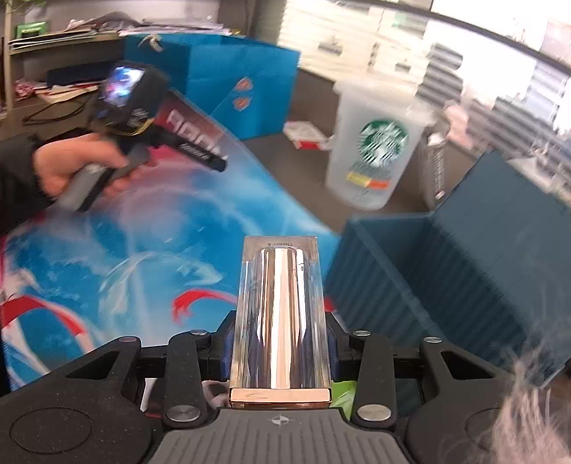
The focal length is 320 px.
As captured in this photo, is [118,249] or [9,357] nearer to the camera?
[9,357]

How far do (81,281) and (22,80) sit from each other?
917mm

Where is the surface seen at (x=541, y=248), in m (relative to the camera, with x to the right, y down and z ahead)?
(0.233, 0.013, 0.227)

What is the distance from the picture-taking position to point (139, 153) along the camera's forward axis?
344 mm

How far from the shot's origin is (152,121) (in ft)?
1.040

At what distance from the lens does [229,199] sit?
17.42 inches

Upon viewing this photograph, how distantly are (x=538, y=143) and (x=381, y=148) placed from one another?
0.265 m

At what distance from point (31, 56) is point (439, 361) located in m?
1.237

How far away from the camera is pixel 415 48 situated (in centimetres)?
51.1

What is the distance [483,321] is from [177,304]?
0.293 meters

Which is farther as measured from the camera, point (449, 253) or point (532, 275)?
point (449, 253)

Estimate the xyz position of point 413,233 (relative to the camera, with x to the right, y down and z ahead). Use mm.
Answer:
(138, 1, 331)

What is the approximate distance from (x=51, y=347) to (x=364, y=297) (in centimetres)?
28.1

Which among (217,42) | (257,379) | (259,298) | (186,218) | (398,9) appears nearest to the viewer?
(257,379)

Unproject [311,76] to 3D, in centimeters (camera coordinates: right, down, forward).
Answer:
(6.5, -38.7, 74.4)

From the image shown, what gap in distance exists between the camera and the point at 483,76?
1.384 ft

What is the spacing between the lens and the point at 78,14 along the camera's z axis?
2.401 ft

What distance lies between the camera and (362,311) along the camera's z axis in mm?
284

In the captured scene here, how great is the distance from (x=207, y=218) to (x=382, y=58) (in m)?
0.487

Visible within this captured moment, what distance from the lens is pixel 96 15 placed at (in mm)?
775

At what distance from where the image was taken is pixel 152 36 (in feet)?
1.508

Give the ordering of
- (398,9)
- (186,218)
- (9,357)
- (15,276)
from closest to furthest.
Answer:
(9,357)
(15,276)
(186,218)
(398,9)

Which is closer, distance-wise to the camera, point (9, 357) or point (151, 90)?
point (9, 357)
